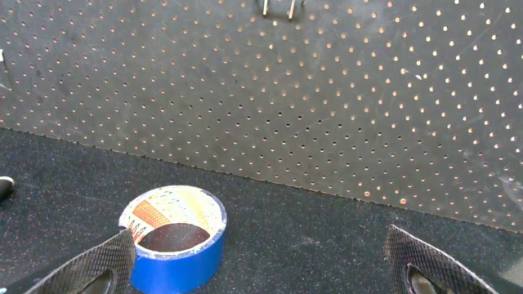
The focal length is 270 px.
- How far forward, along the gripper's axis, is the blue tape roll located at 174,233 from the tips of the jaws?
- 13.3 cm
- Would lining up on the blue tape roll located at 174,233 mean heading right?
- No
